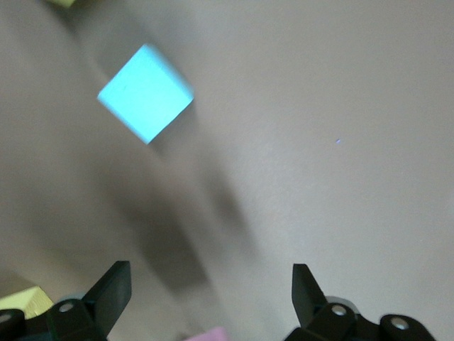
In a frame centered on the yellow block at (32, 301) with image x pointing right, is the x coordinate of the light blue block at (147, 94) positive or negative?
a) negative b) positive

b

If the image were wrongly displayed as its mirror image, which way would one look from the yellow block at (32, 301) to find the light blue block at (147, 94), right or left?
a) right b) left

b

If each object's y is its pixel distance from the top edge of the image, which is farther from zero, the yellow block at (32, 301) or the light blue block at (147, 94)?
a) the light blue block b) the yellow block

b

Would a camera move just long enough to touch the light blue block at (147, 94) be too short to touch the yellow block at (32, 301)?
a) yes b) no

a

